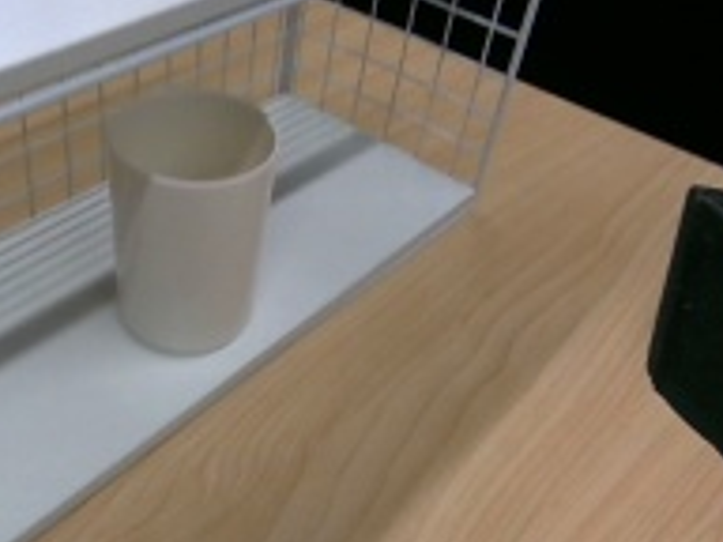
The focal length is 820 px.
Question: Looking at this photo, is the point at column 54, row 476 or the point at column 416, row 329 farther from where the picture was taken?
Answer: point at column 416, row 329

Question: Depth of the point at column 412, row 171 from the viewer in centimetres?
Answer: 51.9

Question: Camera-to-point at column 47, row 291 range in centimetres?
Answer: 38.5

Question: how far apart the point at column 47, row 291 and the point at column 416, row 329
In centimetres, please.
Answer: 18.9

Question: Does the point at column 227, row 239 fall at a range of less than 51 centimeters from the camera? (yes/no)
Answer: yes

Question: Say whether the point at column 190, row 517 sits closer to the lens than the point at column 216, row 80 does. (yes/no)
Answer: yes

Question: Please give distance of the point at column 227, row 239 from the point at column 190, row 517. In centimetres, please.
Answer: 11.5

